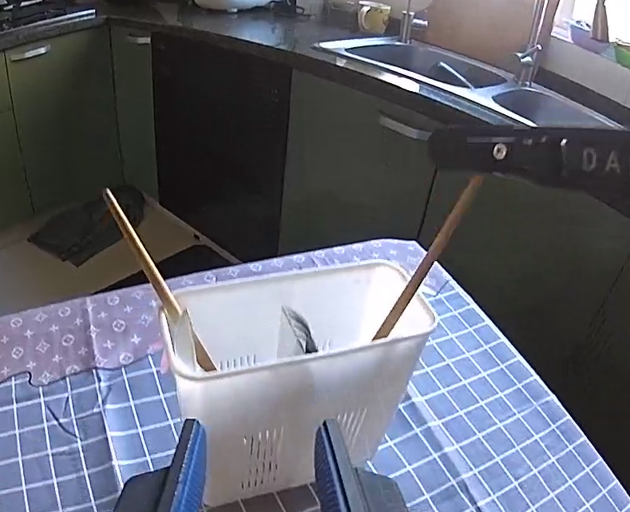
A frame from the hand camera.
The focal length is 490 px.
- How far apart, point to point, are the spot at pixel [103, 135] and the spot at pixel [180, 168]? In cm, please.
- 42.3 cm
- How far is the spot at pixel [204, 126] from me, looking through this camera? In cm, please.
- 137.8 cm
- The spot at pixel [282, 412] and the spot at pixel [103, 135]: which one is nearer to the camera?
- The spot at pixel [282, 412]
